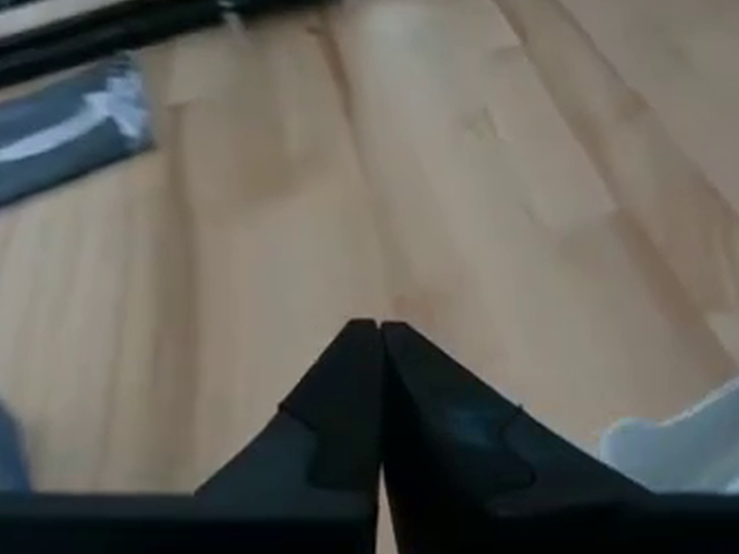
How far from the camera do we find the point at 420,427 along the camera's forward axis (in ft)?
0.259

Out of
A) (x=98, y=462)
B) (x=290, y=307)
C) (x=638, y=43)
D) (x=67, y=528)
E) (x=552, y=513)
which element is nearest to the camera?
(x=67, y=528)

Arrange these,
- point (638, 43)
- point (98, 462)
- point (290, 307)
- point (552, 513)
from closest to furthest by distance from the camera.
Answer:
point (552, 513) → point (98, 462) → point (290, 307) → point (638, 43)

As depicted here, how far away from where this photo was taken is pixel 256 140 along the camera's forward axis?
512mm

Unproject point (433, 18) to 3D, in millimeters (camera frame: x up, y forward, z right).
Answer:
(210, 573, 51)

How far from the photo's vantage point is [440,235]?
0.414 m

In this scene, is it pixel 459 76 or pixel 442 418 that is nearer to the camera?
pixel 442 418

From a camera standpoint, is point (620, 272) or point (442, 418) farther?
point (620, 272)

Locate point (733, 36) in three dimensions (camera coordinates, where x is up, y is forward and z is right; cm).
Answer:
(16.1, 48.3, 24.3)

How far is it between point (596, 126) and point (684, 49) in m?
0.098

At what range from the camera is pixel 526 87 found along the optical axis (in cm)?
49.1

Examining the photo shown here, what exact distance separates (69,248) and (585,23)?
404mm

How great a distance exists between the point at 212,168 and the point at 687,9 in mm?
357

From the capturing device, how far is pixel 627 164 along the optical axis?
0.424 metres

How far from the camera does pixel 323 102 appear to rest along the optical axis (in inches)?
20.68

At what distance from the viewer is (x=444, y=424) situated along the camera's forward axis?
0.244 feet

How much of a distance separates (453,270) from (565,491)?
334 millimetres

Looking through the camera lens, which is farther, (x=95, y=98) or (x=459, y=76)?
(x=95, y=98)

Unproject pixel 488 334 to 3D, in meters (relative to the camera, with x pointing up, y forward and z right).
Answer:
(-0.028, 0.362, 0.059)

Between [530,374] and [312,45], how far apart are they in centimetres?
36.1

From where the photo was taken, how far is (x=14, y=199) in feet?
1.717

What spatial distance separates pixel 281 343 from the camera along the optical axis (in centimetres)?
38.3

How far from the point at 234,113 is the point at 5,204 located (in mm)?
187
